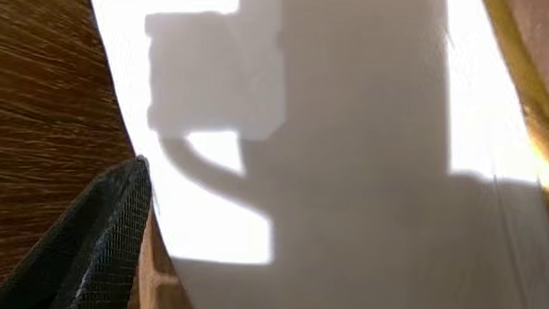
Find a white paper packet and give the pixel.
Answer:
[341,127]

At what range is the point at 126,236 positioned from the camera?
98 millimetres

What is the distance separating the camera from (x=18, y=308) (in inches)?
3.06

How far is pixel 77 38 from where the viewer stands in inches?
5.95

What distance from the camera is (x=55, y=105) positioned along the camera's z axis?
0.496 feet

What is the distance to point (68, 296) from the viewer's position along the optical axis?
78mm
